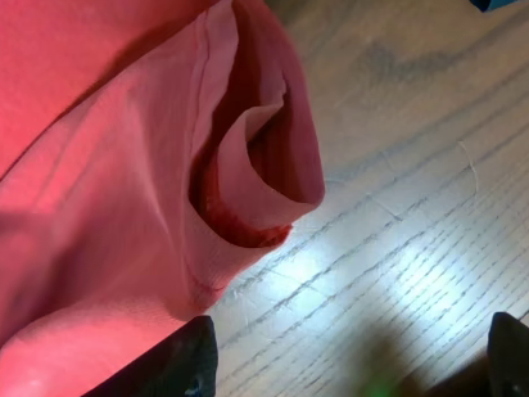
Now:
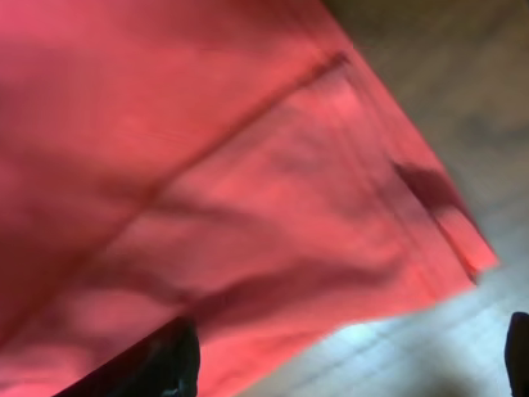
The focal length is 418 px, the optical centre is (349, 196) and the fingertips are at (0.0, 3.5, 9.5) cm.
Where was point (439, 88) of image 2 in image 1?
[338, 15]
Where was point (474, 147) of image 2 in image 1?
[379, 78]
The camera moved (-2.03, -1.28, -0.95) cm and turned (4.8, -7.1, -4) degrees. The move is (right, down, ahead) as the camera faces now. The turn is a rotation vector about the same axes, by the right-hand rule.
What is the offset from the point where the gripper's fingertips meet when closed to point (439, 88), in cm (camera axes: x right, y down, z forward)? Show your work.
Same point in image 1: (338, 15)
Lens distortion: small
With the camera's turn undone = (338, 15) rotated by (-4.8, 7.1, 4) degrees = (401, 56)
Disparity in x = 401 - 439 = -38 px
Pixels from centre = 401 - 349 = 52 px
Depth = (focal length × move right - pixels from centre × move ahead) / disparity = (418 × (-2.03) - 52 × (-0.95)) / (-38) = (-848.54 - (-49.4)) / (-38) = -799.14 / (-38) = 21.0 cm
Right of the camera = (x - centre x) × depth / focal length = (439 - 349) × 21.0 / 418 = 4.5 cm
Down from the camera = (y - centre y) × depth / focal length = (88 - 196) × 21.0 / 418 = -5.4 cm
Offset = (right, down, depth) - fingertips = (4.5, -5.4, 21.0) - (0.0, 3.5, 9.5) = (4.5, -8.9, 11.5) cm
Between the fingers? no
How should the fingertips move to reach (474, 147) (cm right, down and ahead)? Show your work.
Same point in image 1: (379, 78)
Lens distortion: small
With the camera's turn undone = (379, 78) rotated by (-4.8, 7.1, 4) degrees = (438, 117)
Disparity in x = 438 - 474 = -36 px
Pixels from centre = 438 - 349 = 89 px
Depth = (focal length × move right - pixels from centre × move ahead) / disparity = (418 × (-2.03) - 89 × (-0.95)) / (-36) = (-848.54 - (-84.55)) / (-36) = -763.99 / (-36) = 21.2 cm
Right of the camera = (x - centre x) × depth / focal length = (474 - 349) × 21.2 / 418 = 6.3 cm
Down from the camera = (y - centre y) × depth / focal length = (147 - 196) × 21.2 / 418 = -2.5 cm
Offset = (right, down, depth) - fingertips = (6.3, -2.5, 21.2) - (0.0, 3.5, 9.5) = (6.3, -6.0, 11.7) cm
Between the fingers? no
